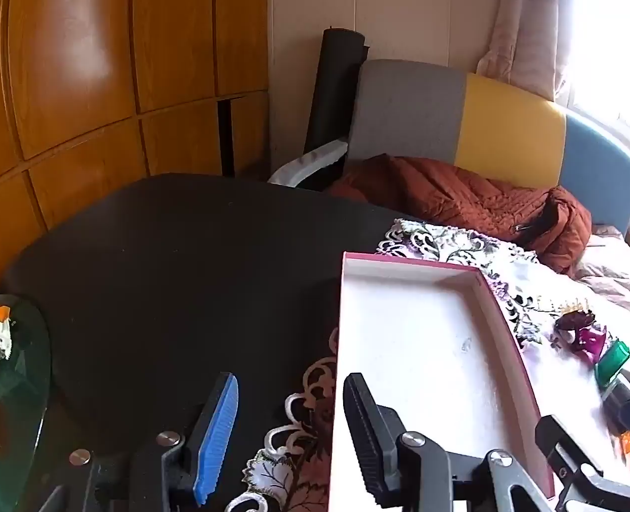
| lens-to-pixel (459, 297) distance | 36.1 centimetres |
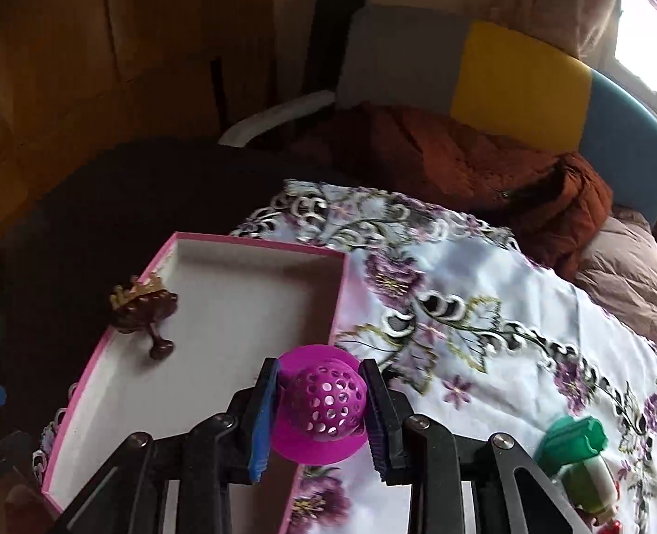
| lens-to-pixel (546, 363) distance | 21.5 centimetres |
